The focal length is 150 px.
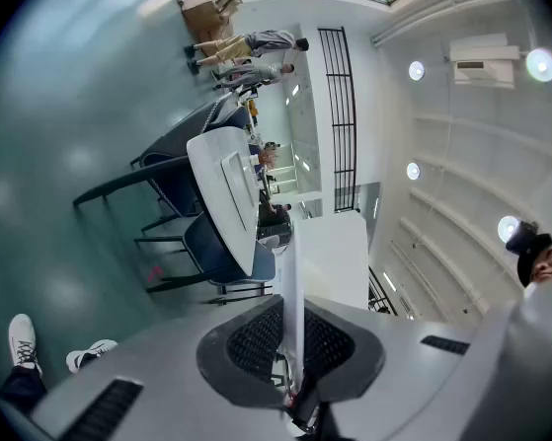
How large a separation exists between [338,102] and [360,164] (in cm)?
204.1

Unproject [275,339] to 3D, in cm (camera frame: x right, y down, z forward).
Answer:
(-0.2, 8.2, 8.7)

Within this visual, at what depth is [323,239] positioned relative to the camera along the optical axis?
390.7cm

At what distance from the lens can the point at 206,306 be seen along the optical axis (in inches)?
53.00

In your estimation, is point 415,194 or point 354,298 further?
point 415,194

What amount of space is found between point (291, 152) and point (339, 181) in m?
2.634

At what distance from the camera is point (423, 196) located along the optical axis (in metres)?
3.610

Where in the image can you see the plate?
(290, 273)

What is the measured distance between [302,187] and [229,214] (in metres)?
5.858

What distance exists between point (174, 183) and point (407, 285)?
738.8 centimetres

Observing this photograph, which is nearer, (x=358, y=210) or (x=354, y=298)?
(x=354, y=298)

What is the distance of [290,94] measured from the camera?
448.8 cm

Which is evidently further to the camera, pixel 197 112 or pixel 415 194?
pixel 415 194

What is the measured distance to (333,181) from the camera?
14.817 feet

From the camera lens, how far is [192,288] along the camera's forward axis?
1.239 m

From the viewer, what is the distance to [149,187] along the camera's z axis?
3.013ft

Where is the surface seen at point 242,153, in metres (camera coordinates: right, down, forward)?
(-0.246, -0.485, 1.018)

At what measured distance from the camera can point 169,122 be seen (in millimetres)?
1118
